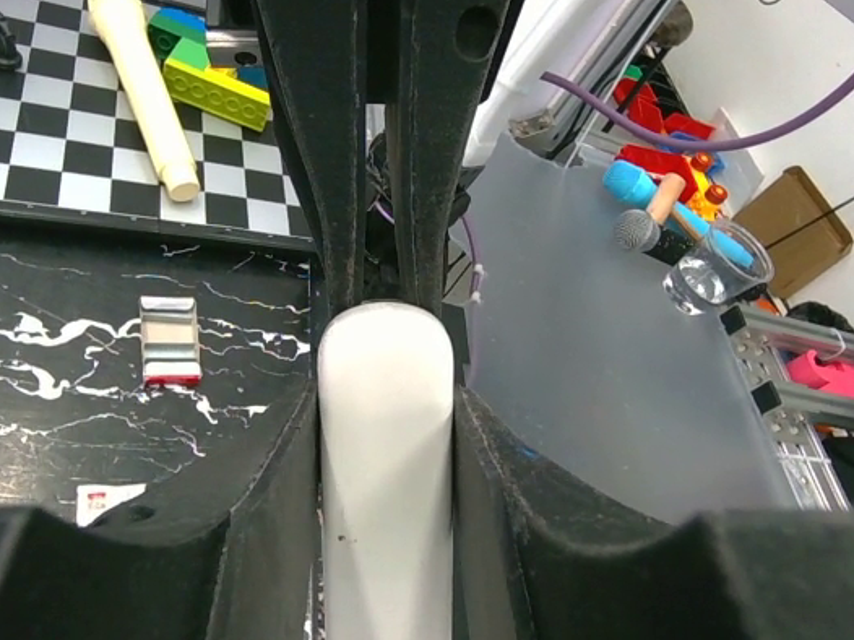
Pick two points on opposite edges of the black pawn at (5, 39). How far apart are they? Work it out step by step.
Physical size ≈ 4.1 cm
Endpoints: (5, 18), (5, 70)
Size in the image = 70 - 18 = 52 px
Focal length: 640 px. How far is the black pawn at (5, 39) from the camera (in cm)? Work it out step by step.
Distance = focal length * physical size / size in the image = 640 * 4.1 / 52 = 50.5 cm
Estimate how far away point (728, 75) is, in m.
2.862
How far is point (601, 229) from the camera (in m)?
0.789
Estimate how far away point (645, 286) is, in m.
0.759
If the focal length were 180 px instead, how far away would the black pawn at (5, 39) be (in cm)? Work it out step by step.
Distance = focal length * physical size / size in the image = 180 * 4.1 / 52 = 14.2 cm
